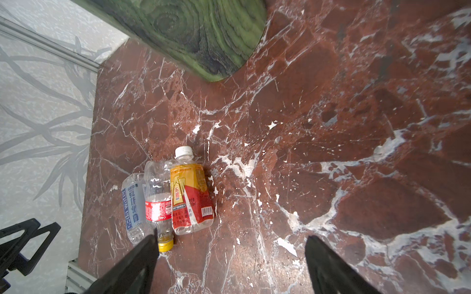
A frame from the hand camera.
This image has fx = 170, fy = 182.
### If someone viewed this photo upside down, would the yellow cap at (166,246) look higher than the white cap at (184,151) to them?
yes

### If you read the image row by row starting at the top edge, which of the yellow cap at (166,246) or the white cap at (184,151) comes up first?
the white cap

